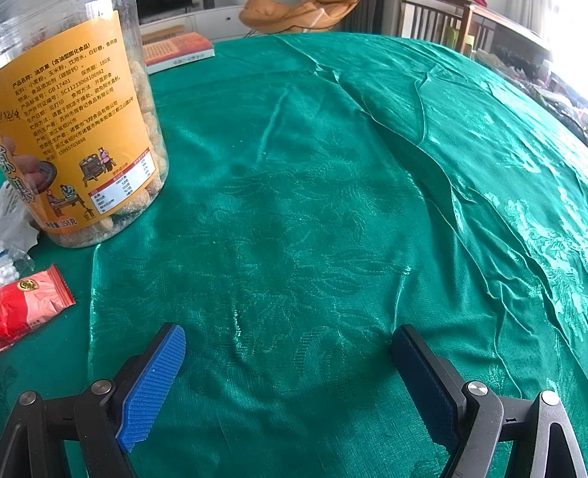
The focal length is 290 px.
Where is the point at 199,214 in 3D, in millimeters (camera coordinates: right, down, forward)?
(-53, -14, 155)

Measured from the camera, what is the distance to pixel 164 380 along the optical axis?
8.5 centimetres

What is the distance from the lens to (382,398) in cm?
9.7

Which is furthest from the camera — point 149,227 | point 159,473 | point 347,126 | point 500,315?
point 347,126

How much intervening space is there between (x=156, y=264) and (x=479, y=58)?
3.398 ft

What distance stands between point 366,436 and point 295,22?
212.4cm

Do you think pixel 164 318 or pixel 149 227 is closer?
pixel 164 318

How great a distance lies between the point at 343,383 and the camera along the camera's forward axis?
0.331 ft

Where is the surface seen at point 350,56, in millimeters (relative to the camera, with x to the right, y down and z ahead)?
(86, -272, 360)

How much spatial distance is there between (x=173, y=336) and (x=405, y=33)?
9.452 feet

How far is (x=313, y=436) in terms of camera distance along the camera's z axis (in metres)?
0.088

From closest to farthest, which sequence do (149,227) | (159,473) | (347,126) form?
(159,473), (149,227), (347,126)

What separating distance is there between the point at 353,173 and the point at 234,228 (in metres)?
0.084

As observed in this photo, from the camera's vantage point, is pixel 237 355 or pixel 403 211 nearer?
pixel 237 355

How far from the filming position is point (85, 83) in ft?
0.284

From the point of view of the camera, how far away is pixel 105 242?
0.142m

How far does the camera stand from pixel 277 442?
3.39 inches

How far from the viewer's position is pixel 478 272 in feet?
0.431

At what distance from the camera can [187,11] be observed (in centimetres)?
213.2

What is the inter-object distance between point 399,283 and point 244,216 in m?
0.088

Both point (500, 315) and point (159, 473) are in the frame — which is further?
point (500, 315)

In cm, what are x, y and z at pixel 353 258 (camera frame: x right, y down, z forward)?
(2.9, 0.9, 13.9)

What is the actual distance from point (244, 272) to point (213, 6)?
10.860 feet
